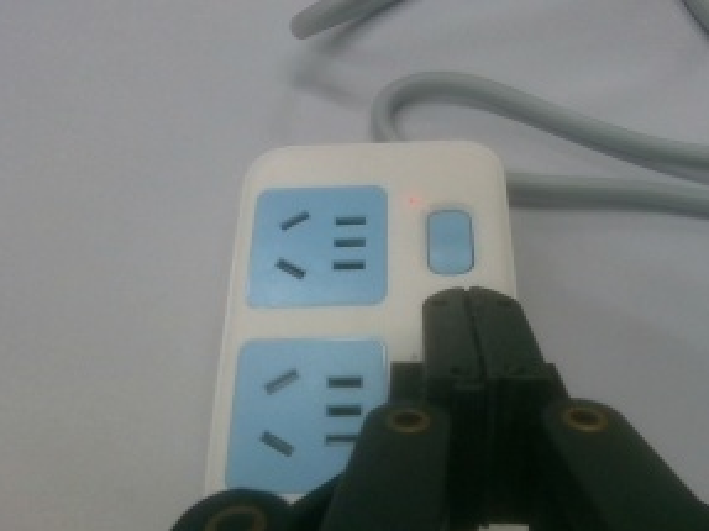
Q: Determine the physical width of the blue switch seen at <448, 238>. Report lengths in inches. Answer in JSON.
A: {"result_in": 0.4}
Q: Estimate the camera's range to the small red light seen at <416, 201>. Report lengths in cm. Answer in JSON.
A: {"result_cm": 13.9}
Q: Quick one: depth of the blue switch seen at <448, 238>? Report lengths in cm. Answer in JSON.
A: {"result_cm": 13.5}
